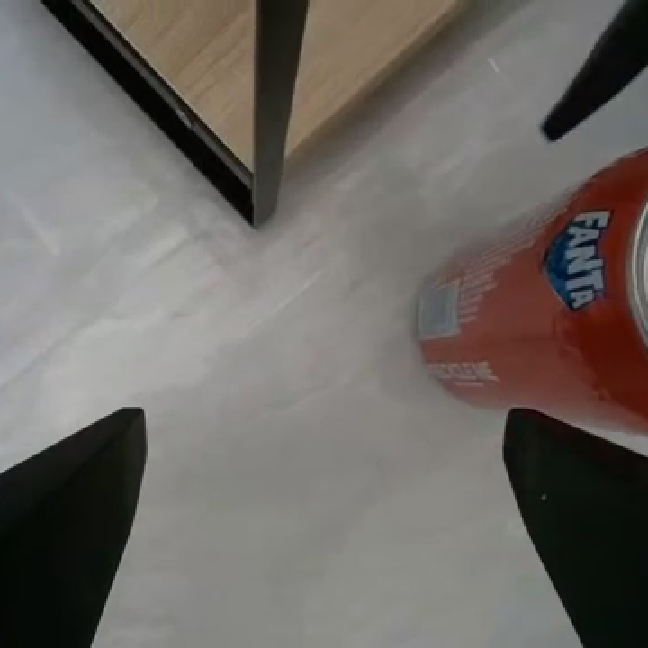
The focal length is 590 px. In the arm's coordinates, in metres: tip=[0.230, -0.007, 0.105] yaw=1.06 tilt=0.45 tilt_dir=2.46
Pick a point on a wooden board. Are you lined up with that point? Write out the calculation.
Wooden board: at (193, 35)
Where the gripper would land: (271, 407)
Error right in the image ≈ -0.028 m
Error up in the image ≈ 0.118 m
Image right, in the arm's axes = (cos(yaw), sin(yaw)) = (cos(1.06), sin(1.06)) = (0.489, 0.872)
Image up, in the arm's axes = (-sin(yaw), cos(yaw)) = (-0.872, 0.489)
Move = error right × image right + error up × image up = -0.028 × (0.489, 0.872) + 0.118 × (-0.872, 0.489) = (-0.117, 0.033) m
New position = tip + move = (0.230, -0.007) + (-0.117, 0.033) = (0.113, 0.026) m
Length of the move = √((-0.117)² + 0.033²) = 0.122 m
Lined up (within 0.02 m)? 0.122 ≥ 0.02, so no
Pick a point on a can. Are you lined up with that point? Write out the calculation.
Can: at (636, 315)
Where the gripper would land: (271, 407)
Error right in the image ≈ 0.059 m
Error up in the image ≈ 0.022 m
Image right, in the arm's axes = (cos(yaw), sin(yaw)) = (cos(1.06), sin(1.06)) = (0.489, 0.872)
Image up, in the arm's axes = (-sin(yaw), cos(yaw)) = (-0.872, 0.489)
Move = error right × image right + error up × image up = 0.059 × (0.489, 0.872) + 0.022 × (-0.872, 0.489) = (0.010, 0.062) m
New position = tip + move = (0.230, -0.007) + (0.010, 0.062) = (0.240, 0.055) m
Length of the move = √(0.010² + 0.062²) = 0.063 m
Lined up (within 0.02 m)? 0.063 ≥ 0.02, so no
